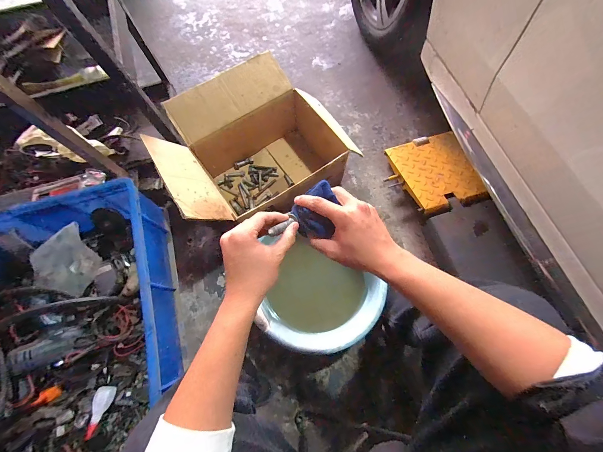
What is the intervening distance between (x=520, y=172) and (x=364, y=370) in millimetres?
700

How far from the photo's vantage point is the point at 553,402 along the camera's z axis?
24.0 centimetres

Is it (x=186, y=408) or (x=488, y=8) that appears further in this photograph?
(x=488, y=8)

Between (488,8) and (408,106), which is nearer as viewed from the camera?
(488,8)

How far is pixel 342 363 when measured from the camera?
2.584 feet

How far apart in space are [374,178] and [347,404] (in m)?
0.754

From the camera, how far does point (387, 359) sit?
2.485 feet

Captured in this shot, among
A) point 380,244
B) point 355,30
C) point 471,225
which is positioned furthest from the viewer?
point 355,30

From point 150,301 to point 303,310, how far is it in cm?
46.6

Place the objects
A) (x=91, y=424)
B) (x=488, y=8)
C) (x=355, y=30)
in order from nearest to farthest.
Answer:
(x=91, y=424), (x=488, y=8), (x=355, y=30)

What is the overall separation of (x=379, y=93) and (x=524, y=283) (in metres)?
0.908

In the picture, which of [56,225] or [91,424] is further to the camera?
[56,225]

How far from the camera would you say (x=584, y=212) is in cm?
55.1

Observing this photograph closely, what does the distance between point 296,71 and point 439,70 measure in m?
0.615

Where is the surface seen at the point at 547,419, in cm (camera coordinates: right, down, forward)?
(22.0, 17.3, 23.0)

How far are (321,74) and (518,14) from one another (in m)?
0.767

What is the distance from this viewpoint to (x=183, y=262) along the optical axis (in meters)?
0.895

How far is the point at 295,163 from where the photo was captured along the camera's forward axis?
1005mm

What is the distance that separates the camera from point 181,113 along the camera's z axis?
804 millimetres

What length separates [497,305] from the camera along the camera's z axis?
0.298 m

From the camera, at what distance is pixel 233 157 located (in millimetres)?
966

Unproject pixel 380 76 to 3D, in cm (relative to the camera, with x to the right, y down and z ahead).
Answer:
(35.9, -68.5, 117.6)

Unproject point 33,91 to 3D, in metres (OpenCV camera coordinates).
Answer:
(-0.622, -0.313, 0.596)
